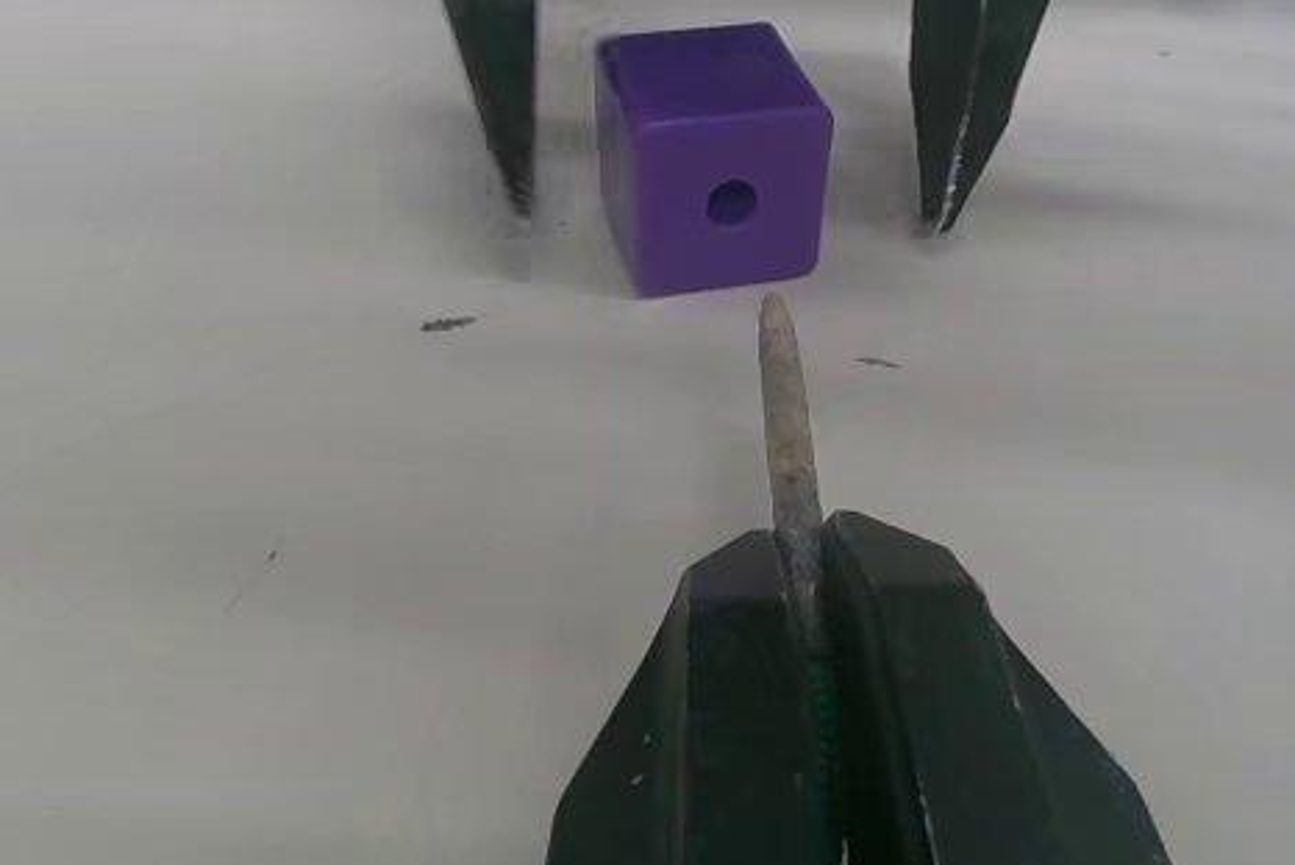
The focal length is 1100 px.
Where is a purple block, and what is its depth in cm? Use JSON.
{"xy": [718, 154], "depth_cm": 15.3}
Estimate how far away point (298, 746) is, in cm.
11.0
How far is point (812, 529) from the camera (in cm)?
10.0
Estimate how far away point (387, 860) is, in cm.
10.1
